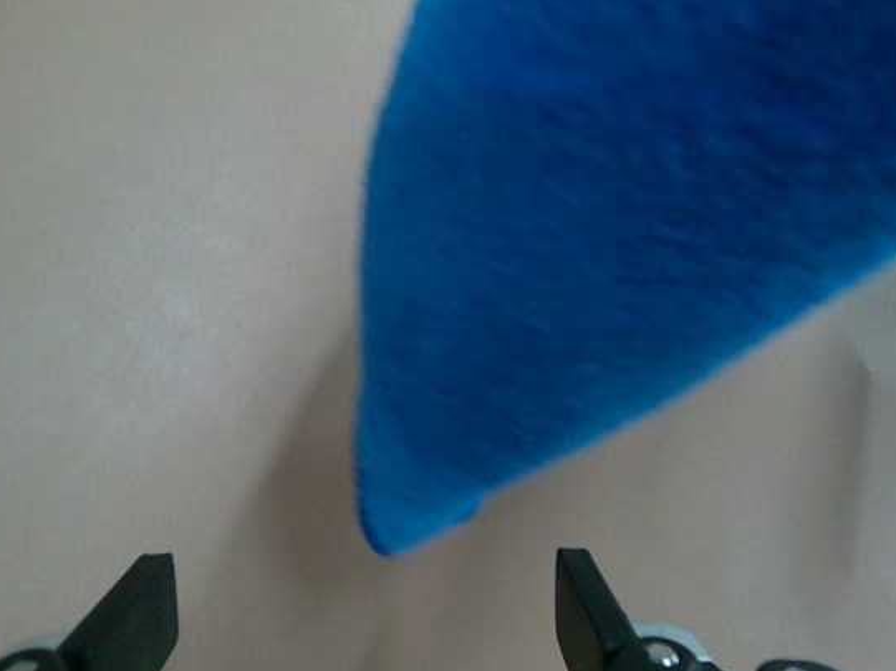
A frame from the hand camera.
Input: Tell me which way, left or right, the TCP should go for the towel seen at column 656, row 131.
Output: right
